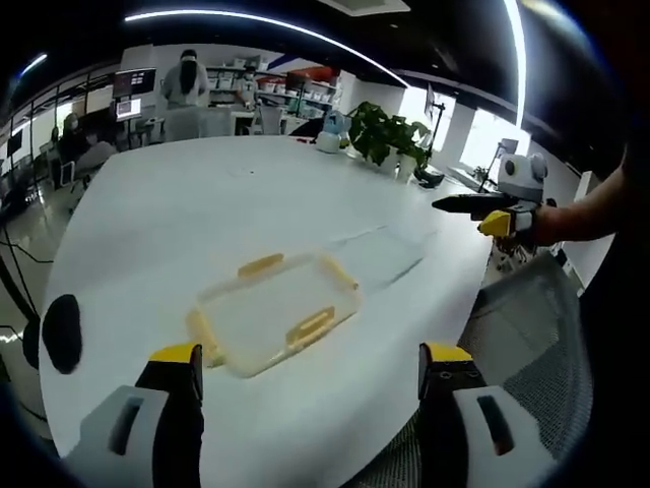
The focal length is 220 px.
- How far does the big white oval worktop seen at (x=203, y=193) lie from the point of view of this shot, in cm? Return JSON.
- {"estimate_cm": 40.3}
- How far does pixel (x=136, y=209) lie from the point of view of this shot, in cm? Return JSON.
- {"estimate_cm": 30.5}
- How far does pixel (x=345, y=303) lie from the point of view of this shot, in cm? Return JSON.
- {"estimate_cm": 25.4}
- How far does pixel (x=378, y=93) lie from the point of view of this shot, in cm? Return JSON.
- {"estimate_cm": 512.3}
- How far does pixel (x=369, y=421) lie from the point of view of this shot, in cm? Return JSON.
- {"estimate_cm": 14.1}
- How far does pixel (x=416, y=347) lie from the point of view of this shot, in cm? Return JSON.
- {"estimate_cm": 21.7}
